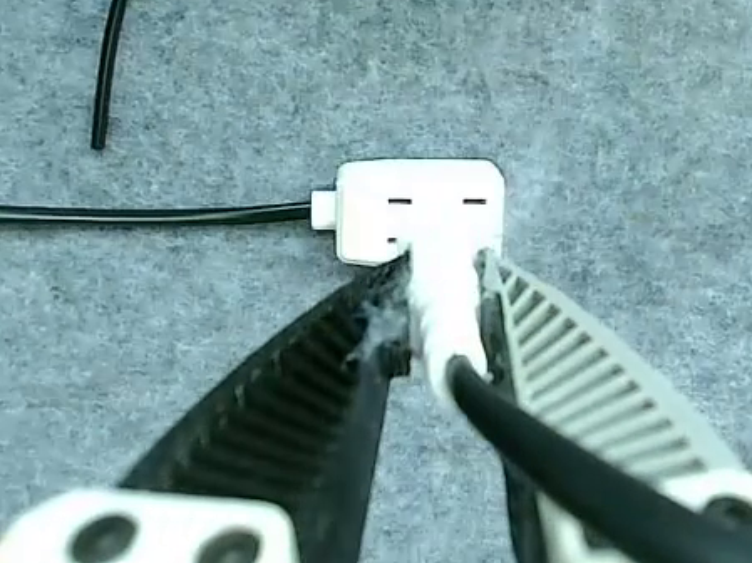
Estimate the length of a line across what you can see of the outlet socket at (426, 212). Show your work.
True size: about 5.6 cm
Endpoints: (312, 212), (503, 212)
Apparent size = 503 - 312 = 191 px
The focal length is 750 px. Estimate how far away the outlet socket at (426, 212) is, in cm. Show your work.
Depth = focal length * true size / apparent size = 750 * 5.6 / 191 = 22.0 cm
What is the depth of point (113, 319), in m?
0.228
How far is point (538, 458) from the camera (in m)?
0.076
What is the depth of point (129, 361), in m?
0.231
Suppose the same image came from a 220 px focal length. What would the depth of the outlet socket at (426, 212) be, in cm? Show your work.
Depth = focal length * true size / apparent size = 220 * 5.6 / 191 = 6.5 cm
